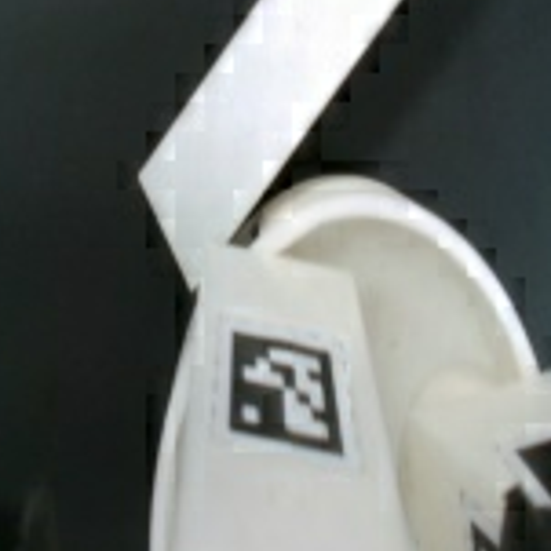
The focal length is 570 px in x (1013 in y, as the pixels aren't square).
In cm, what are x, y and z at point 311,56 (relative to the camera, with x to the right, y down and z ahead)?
(0.8, -2.8, 13.3)

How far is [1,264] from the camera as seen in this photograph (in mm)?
162

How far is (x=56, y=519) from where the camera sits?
170mm

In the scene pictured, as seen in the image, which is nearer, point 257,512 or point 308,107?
point 257,512

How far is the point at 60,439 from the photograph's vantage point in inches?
6.62

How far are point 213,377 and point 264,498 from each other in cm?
2.0

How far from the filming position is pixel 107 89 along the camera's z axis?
16.0cm

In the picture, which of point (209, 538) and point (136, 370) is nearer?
point (209, 538)

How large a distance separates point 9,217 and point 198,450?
0.099 metres

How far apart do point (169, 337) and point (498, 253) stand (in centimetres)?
9.6

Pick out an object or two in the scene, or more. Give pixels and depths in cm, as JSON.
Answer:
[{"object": "seat", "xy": [428, 249], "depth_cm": 13.9}, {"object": "tagged leg", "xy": [282, 395], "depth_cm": 10.3}]

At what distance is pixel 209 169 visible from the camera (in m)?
0.133

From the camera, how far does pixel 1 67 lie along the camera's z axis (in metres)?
0.157

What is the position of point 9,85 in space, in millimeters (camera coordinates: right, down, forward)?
(-75, -30, 158)

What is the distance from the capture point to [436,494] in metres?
0.134

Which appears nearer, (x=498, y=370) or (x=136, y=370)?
(x=498, y=370)

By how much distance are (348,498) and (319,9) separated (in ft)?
0.220

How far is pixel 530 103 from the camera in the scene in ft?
0.550
